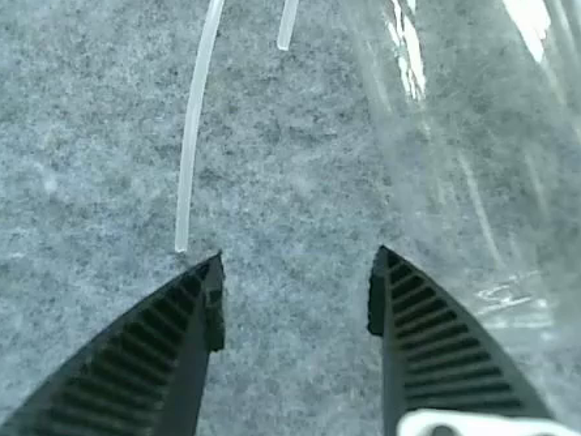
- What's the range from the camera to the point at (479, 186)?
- The point at (479, 186) sits about 13.6 centimetres away.
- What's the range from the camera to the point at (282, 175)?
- The point at (282, 175) sits about 13.7 centimetres away.
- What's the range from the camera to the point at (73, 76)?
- The point at (73, 76) sits about 13.8 centimetres away.
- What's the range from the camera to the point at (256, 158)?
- The point at (256, 158) sits about 13.7 centimetres away.
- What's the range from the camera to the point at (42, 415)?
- The point at (42, 415) sits about 8.0 centimetres away.
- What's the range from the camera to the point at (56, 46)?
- The point at (56, 46) sits about 13.8 centimetres away.
